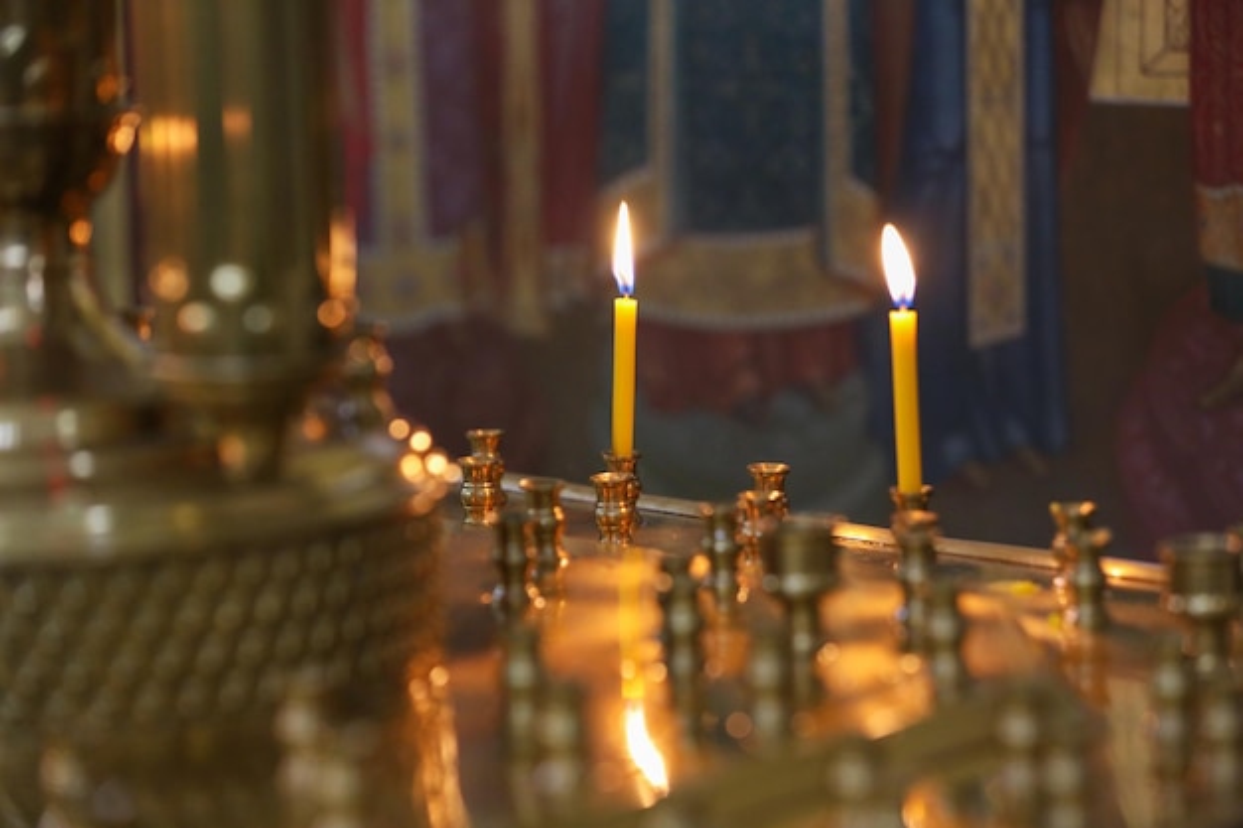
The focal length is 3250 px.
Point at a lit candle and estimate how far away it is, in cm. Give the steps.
Position in the image: (904, 360)
Edges: (892, 225), (912, 493)
Size in the image = √((912 - 892)² + (493 - 225)²) = 269 px
Real size ≈ 8.6 cm
Distance from the camera = focal length × real size / size in the image = 3250 × 8.6 / 269 = 103.9 cm
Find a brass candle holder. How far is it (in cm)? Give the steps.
Position in the image: (801, 586)
Edges: (799, 517), (805, 699)
Size in the image = √((805 - 799)² + (699 - 517)²) = 182 px
Real size ≈ 4.7 cm
Distance from the camera = focal length × real size / size in the image = 3250 × 4.7 / 182 = 83.9 cm
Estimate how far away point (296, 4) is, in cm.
77.0
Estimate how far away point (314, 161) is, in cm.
77.7
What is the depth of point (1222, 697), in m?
0.779
